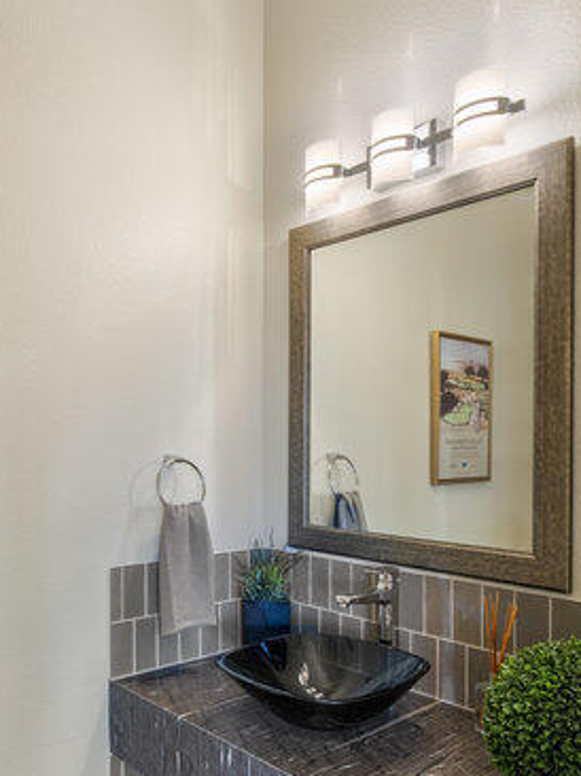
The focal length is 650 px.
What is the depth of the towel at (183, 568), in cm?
186.1
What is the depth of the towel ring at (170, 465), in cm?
185.9
